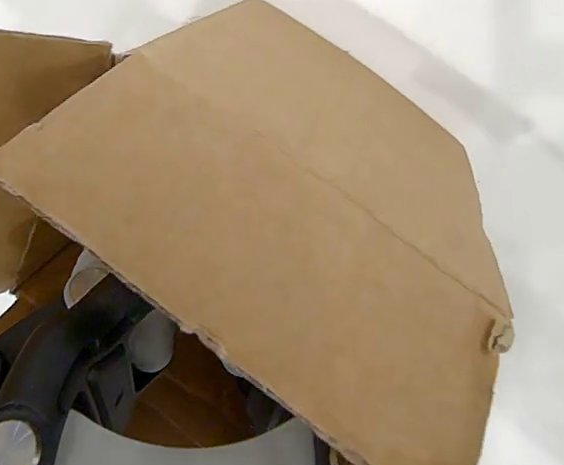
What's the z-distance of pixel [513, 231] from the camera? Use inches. Roughly 6.6 in from the viewpoint.
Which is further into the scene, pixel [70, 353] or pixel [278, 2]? My answer is pixel [278, 2].
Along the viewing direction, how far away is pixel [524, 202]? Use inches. Around 6.3 in.
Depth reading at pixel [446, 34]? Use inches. That's 5.5 in.
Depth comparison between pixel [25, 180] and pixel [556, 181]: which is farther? Pixel [556, 181] is more distant.
